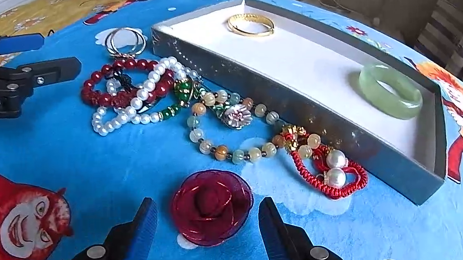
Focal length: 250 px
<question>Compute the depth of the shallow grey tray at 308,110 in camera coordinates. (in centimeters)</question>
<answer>Around 16.5 cm.</answer>
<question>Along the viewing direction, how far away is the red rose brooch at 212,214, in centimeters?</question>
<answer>Depth: 11.4 cm.</answer>
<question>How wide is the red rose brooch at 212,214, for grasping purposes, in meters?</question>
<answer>Looks like 0.036 m.</answer>
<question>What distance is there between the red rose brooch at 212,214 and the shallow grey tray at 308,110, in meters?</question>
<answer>I get 0.101 m.</answer>
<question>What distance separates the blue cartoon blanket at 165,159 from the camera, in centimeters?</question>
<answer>It's 16.4 cm away.</answer>
